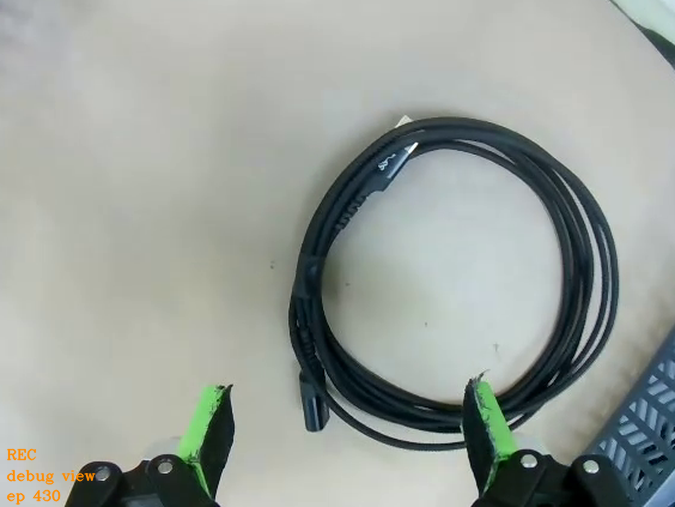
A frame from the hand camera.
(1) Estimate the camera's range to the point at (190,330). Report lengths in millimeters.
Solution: ~210 mm.
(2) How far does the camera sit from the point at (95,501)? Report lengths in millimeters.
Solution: ~73 mm.
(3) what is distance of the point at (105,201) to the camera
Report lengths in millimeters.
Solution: ~194 mm.
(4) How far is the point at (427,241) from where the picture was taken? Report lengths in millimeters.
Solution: ~207 mm.
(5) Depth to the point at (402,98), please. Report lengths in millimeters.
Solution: ~191 mm.
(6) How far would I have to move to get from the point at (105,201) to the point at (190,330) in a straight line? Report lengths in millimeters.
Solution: ~78 mm.
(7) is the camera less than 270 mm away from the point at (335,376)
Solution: Yes.
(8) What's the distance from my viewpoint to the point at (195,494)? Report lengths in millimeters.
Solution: ~80 mm.
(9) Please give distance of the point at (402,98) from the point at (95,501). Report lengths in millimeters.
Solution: ~191 mm.
